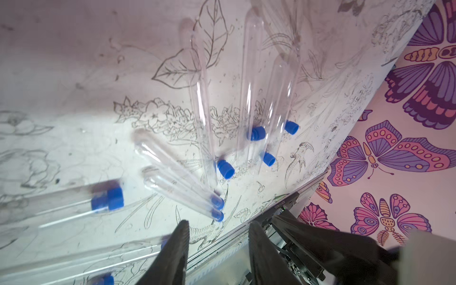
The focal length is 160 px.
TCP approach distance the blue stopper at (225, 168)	8.9 centimeters
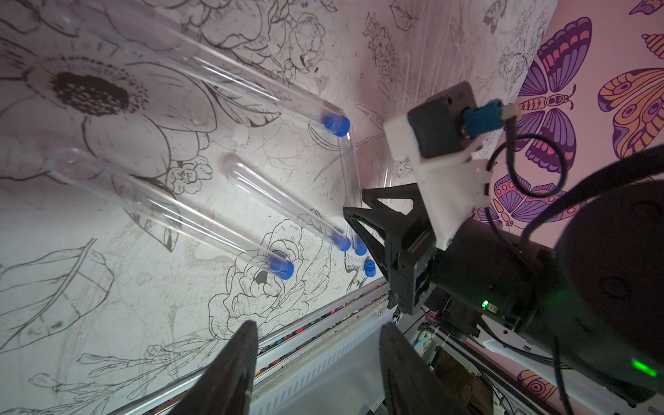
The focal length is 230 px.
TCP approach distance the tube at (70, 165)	3.3 centimeters
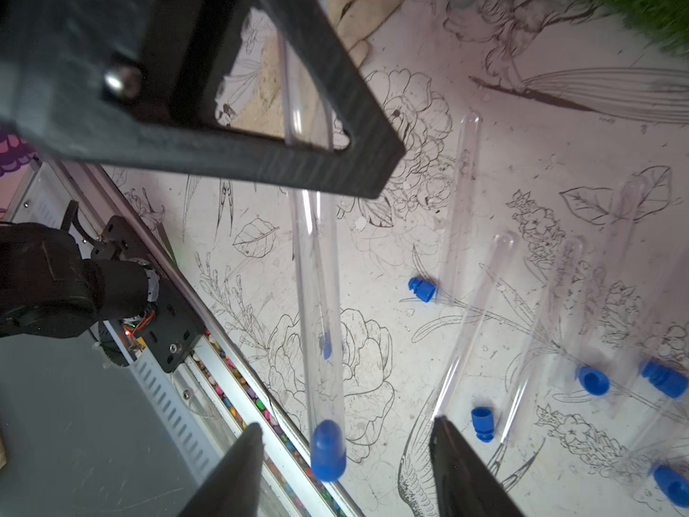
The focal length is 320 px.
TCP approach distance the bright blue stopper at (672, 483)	5.6 centimeters
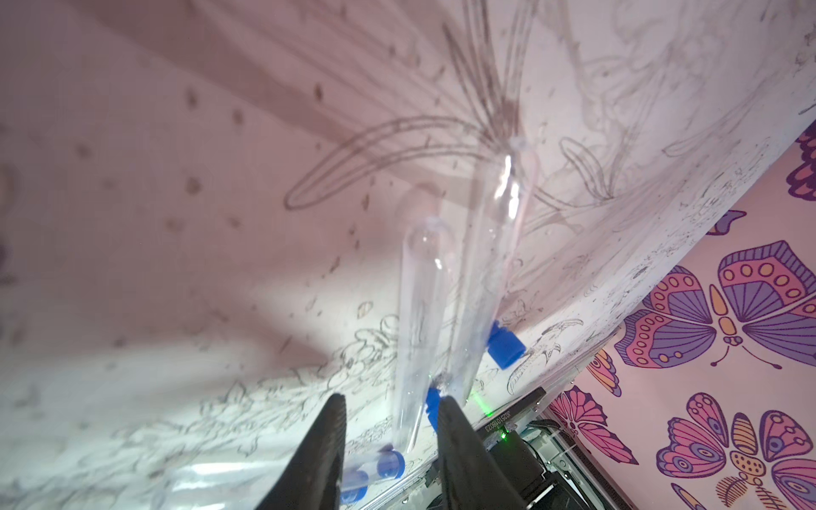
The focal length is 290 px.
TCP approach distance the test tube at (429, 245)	1.3 centimeters
